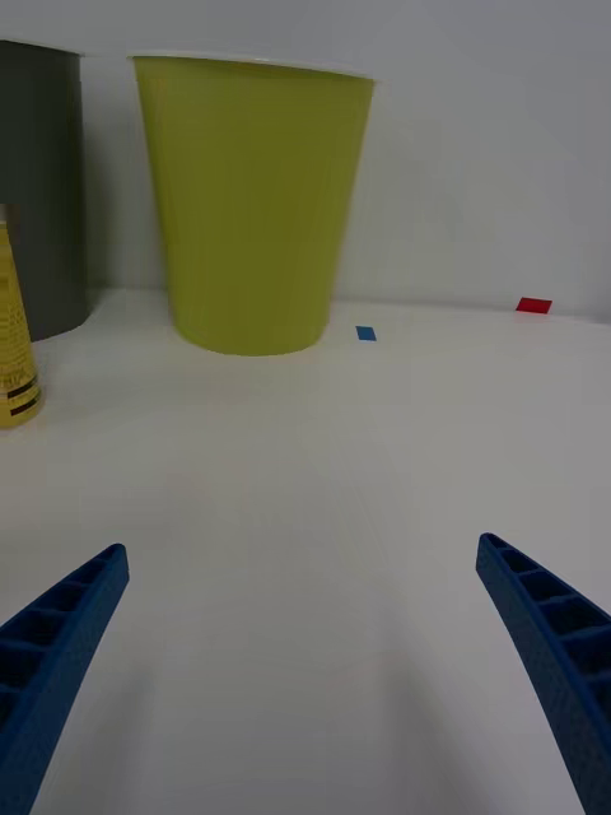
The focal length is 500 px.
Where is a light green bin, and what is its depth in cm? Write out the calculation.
Pixel: (253, 191)
Endpoints: (230, 353), (254, 63)
Size in the image = sqrt((254 - 230)**2 + (353 - 63)**2) = 291 px
Real size ~ 22.6 cm
Distance from the camera = focal length * real size / size in the image = 500 * 22.6 / 291 = 38.8 cm
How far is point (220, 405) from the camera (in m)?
0.387
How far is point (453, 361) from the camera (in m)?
0.497
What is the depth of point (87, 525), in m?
0.270
